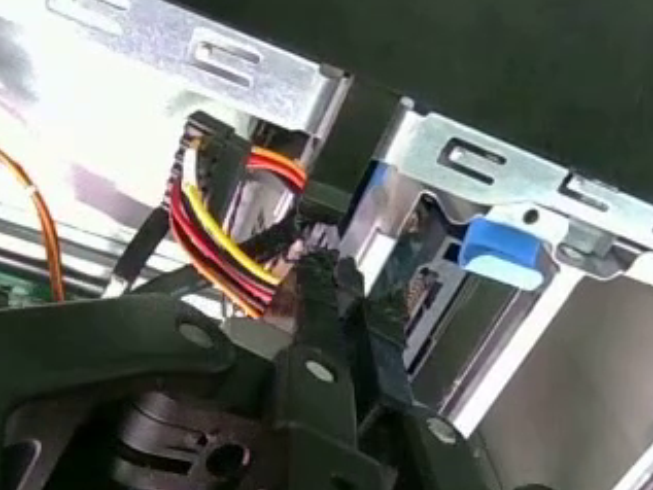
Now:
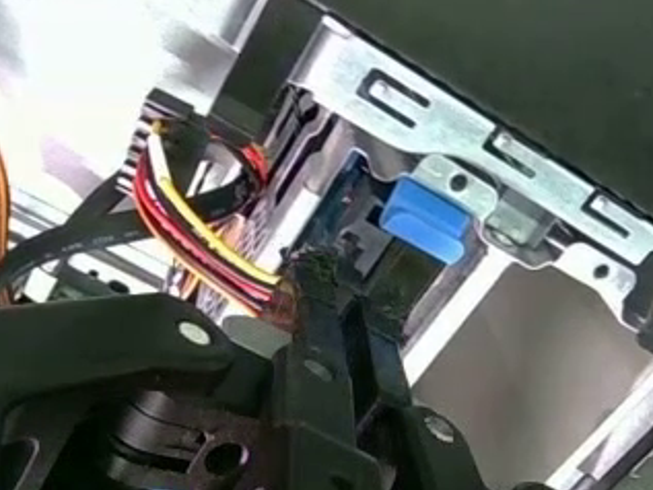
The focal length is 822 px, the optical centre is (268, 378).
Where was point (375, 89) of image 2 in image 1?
[454, 155]
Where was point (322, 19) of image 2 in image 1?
[399, 101]
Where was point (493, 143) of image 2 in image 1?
[567, 185]
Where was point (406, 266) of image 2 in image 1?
[483, 294]
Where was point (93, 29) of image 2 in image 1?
[113, 60]
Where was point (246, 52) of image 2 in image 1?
[330, 139]
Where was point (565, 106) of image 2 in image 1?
[635, 147]
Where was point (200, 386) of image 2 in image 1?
on the gripper
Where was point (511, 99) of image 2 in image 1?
[584, 149]
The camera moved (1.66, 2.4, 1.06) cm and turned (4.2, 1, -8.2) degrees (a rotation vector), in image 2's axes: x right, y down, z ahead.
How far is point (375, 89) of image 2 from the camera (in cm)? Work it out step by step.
Match in image 1: (454, 155)
Lens distortion: small
Without the rotation = (454, 155) rotated by (-4.2, -1, 8.2) degrees = (461, 246)
Parallax in y = 246 − 89 = 157 px
Pixels from centre = 246 − 378 = -132 px
Depth = (focal length × move down − pixels from centre × move ahead) / parallax = (822 × 2.4 − (-132) × 1.06) / 157 = (1972.8 − (-139.92)) / 157 = 2112.72 / 157 = 13.5 cm
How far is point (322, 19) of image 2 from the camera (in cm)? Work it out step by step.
Match in image 1: (399, 101)
Lens distortion: small
Without the rotation = (399, 101) rotated by (-4.2, -1, 8.2) degrees = (415, 187)
Parallax in y = 187 − 19 = 168 px
Pixels from centre = 187 − 378 = -191 px
Depth = (focal length × move down − pixels from centre × move ahead) / parallax = (822 × 2.4 − (-191) × 1.06) / 168 = (1972.8 − (-202.46)) / 168 = 2175.26 / 168 = 12.9 cm
